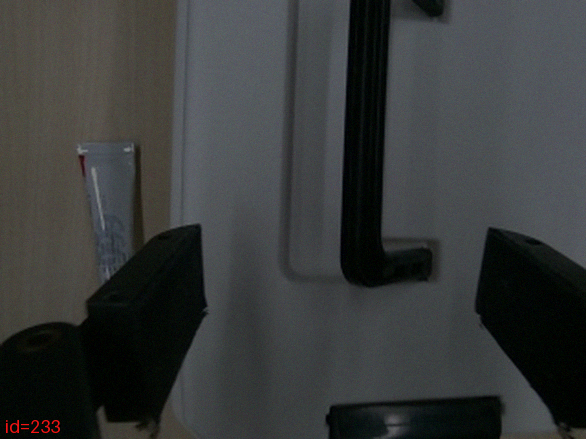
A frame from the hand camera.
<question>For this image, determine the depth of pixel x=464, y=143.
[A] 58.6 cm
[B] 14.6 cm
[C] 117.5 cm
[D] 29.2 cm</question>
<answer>[B] 14.6 cm</answer>
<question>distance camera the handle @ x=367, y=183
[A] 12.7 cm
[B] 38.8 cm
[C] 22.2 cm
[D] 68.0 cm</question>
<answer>[A] 12.7 cm</answer>
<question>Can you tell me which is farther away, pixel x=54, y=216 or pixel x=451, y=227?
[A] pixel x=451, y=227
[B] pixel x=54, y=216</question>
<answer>[B] pixel x=54, y=216</answer>
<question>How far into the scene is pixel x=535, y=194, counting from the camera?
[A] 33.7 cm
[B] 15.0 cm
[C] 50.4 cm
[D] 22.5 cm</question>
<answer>[B] 15.0 cm</answer>
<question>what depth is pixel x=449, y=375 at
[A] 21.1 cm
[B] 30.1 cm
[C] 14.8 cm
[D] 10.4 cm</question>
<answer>[C] 14.8 cm</answer>
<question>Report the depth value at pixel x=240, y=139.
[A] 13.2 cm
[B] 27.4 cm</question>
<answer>[A] 13.2 cm</answer>
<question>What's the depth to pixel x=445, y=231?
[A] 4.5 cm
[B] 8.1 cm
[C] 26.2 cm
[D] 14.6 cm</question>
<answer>[D] 14.6 cm</answer>
